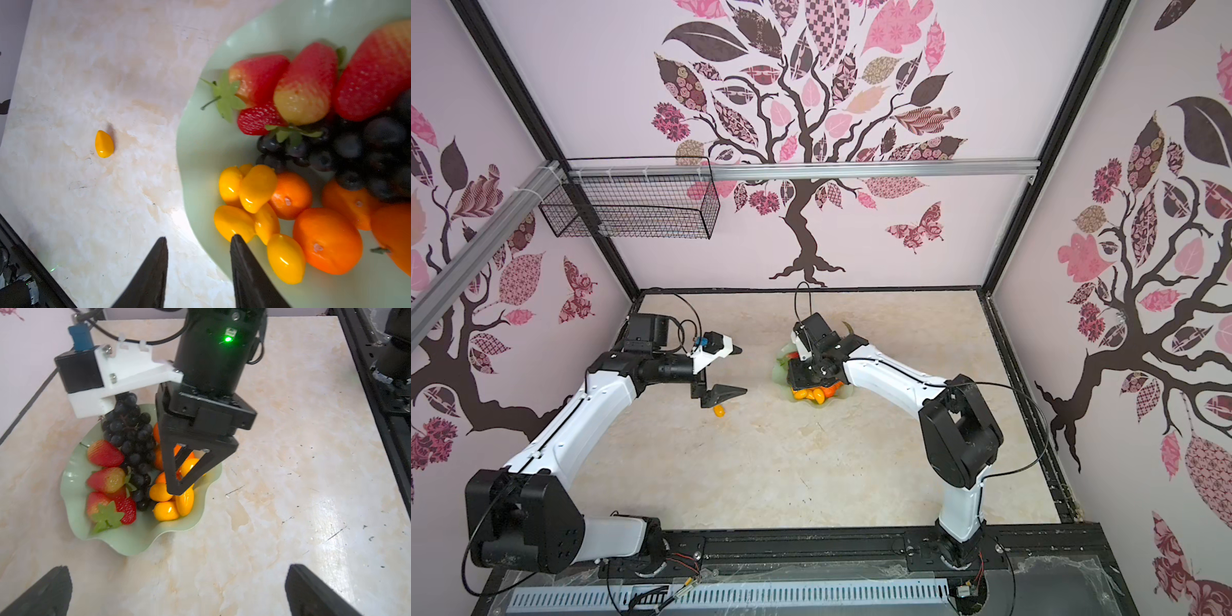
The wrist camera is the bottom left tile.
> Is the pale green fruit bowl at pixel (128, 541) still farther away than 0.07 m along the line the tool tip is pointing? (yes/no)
Yes
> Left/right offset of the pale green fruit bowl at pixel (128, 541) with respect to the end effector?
Just about 56 mm to the left.
